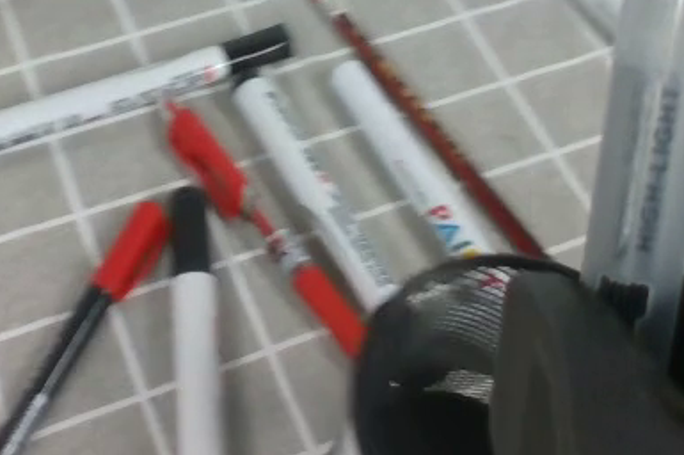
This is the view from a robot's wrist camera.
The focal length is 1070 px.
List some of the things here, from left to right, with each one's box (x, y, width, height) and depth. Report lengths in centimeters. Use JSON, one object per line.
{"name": "red pen", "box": [163, 100, 203, 257], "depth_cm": 41.9}
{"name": "white marker", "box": [233, 73, 163, 238], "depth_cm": 43.2}
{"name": "white marker", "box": [330, 60, 159, 198], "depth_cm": 42.7}

